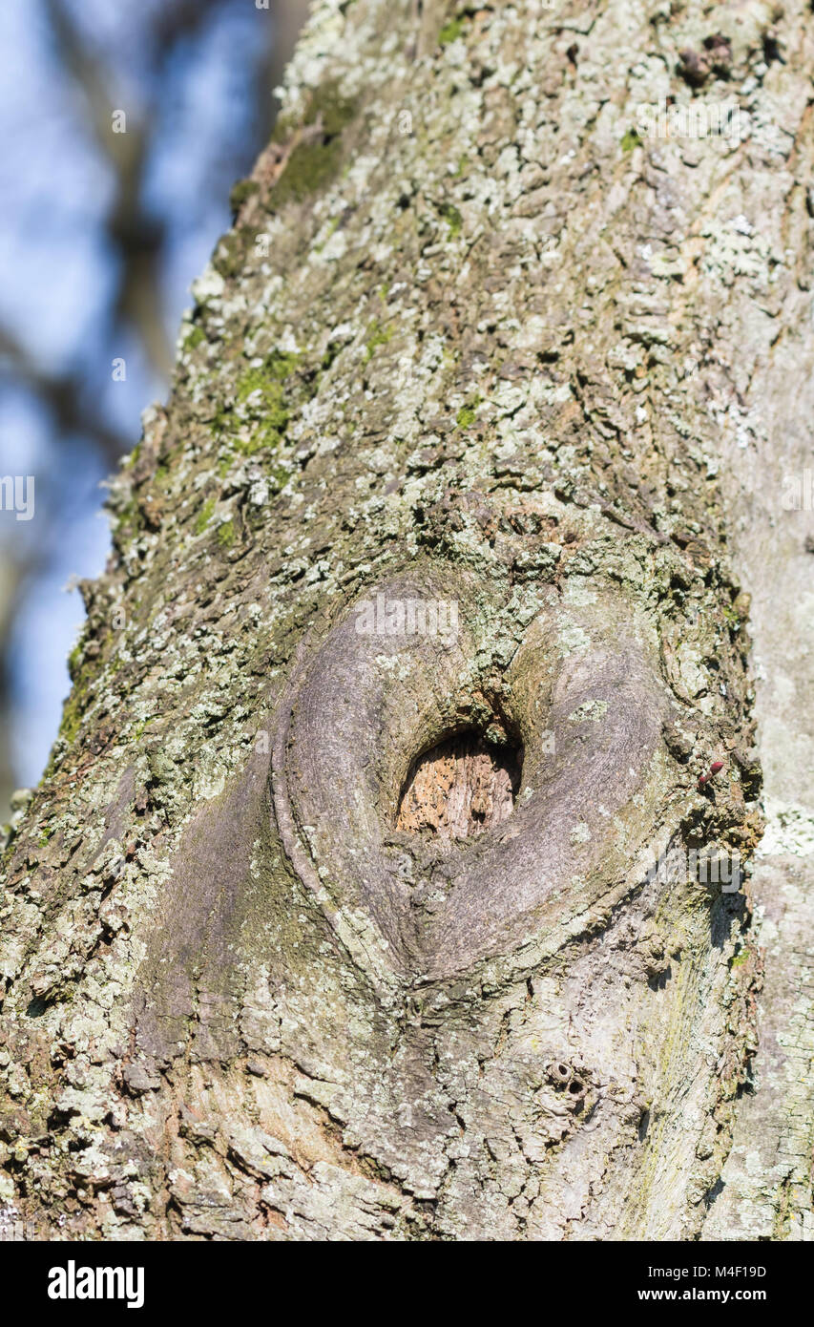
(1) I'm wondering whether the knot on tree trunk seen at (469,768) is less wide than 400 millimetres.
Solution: Yep
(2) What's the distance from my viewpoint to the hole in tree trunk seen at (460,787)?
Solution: 71.0 centimetres
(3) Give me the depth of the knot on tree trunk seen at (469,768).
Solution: 71.2 centimetres
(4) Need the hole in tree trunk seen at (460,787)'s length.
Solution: 6.8 centimetres
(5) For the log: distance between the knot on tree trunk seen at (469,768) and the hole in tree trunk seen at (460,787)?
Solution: 1.0 centimetres
